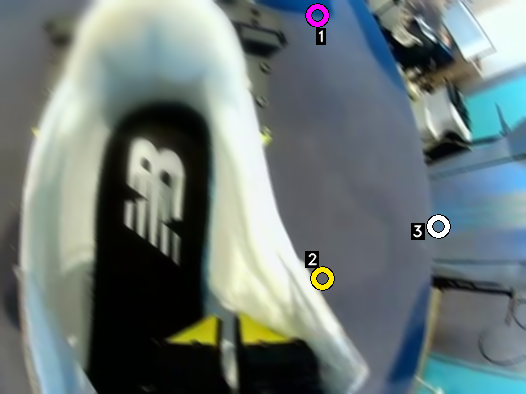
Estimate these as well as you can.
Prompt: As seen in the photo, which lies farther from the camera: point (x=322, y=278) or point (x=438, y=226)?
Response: point (x=438, y=226)

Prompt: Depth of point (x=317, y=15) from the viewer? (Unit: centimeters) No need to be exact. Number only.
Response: 26

